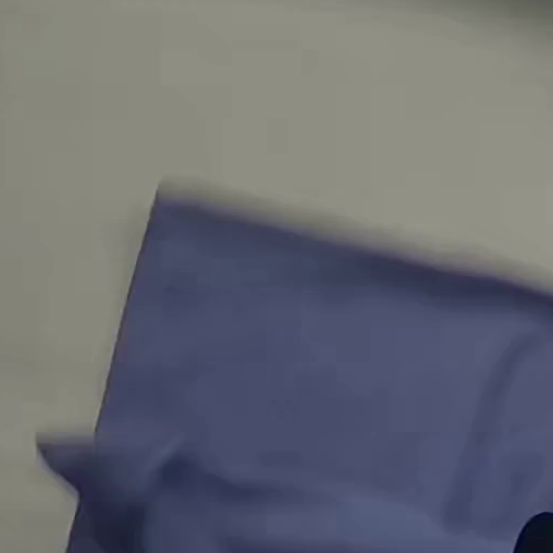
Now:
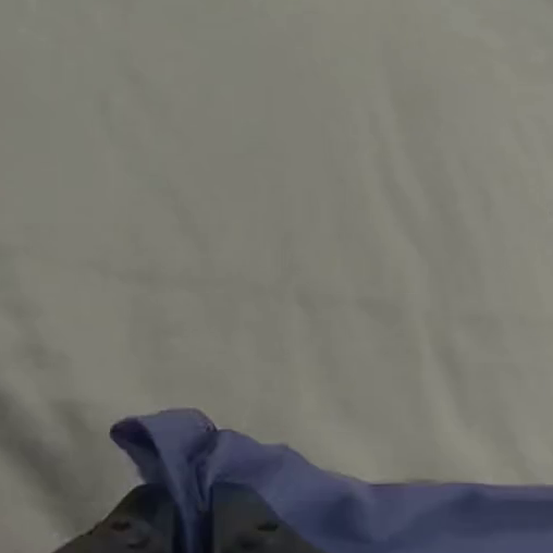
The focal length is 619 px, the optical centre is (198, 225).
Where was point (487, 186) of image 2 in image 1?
[544, 248]
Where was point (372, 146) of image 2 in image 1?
[437, 230]
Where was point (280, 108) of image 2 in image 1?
[353, 211]
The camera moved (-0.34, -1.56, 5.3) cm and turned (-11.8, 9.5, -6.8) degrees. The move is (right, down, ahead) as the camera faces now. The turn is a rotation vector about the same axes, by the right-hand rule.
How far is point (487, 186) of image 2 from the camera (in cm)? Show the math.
Match in image 1: (544, 248)
Lens distortion: too large to triangulate
Depth by eye ≈ 29.8 cm
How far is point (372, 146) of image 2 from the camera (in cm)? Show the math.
Match in image 1: (437, 230)
Lens distortion: too large to triangulate
Depth by eye ≈ 28.0 cm
